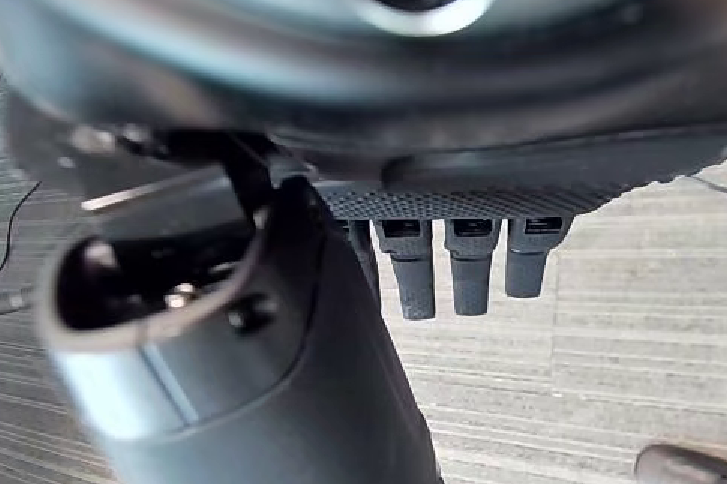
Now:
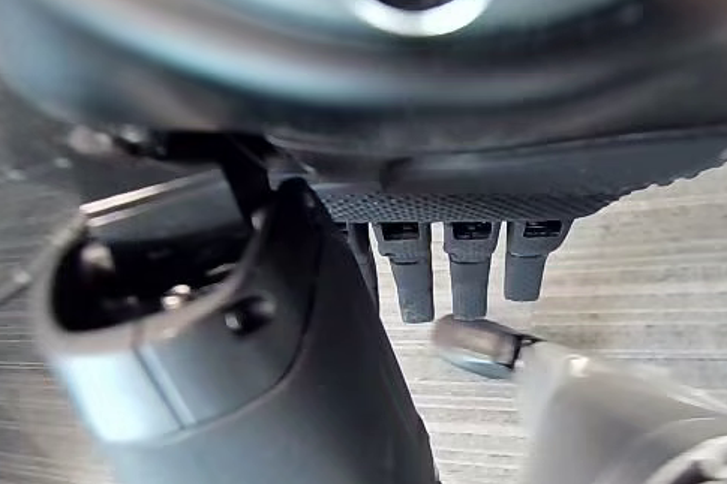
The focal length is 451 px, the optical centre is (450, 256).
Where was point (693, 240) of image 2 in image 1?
[720, 292]
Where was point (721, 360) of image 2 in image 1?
out of view
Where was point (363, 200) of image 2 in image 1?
on the gripper
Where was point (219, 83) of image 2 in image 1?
on the gripper
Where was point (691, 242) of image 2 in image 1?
[718, 294]
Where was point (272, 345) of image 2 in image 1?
on the gripper
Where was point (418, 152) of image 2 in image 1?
on the gripper
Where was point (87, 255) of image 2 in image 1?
on the gripper
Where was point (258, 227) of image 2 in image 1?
on the gripper
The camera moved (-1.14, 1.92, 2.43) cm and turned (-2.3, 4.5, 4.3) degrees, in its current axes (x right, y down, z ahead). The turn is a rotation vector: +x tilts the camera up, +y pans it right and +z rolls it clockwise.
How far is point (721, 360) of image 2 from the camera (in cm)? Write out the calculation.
Match in image 1: out of view, so can't triangulate
Estimated depth ≈ 55.5 cm
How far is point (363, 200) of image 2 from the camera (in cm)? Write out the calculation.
Match in image 1: it moves with the camera, so can't triangulate
Estimated depth ≈ 8.0 cm
